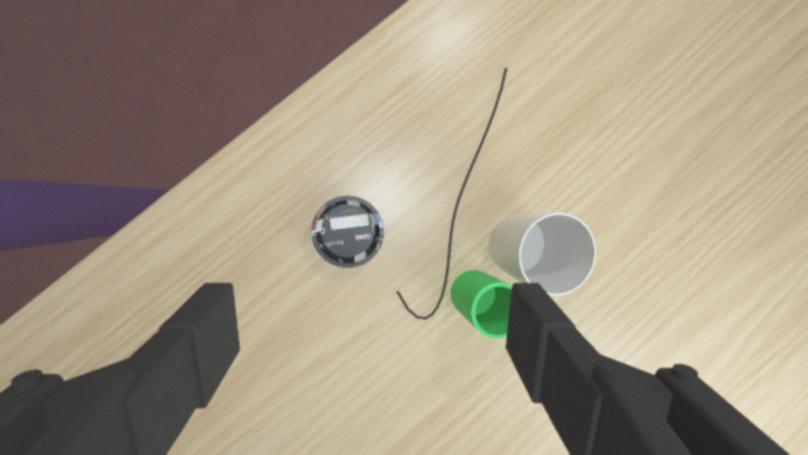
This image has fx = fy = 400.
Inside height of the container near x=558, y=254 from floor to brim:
90 millimeters
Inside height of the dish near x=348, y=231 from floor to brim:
16 millimeters
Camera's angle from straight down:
10°
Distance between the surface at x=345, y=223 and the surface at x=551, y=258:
239 millimeters
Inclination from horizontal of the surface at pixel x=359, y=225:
0°
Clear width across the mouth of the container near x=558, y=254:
77 millimeters
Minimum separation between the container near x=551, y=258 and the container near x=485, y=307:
10 millimeters
